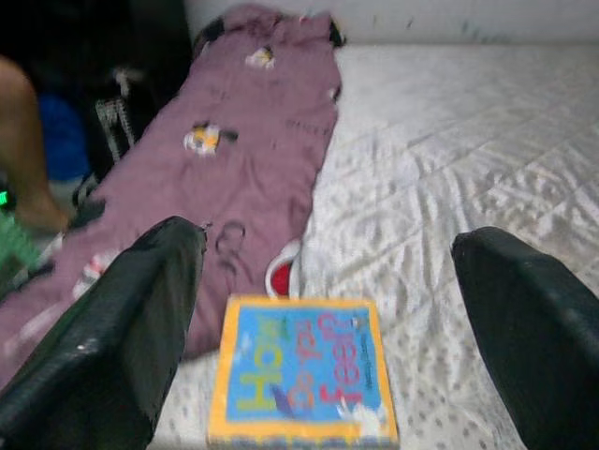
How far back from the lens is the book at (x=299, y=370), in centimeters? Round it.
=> The camera is 42 cm from the book at (x=299, y=370).
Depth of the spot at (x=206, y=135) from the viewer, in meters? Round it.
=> The depth is 0.83 m.
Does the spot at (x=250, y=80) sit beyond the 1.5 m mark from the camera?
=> No.
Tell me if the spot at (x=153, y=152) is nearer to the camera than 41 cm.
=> No.
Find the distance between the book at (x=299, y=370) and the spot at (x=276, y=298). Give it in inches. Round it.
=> ~4 in
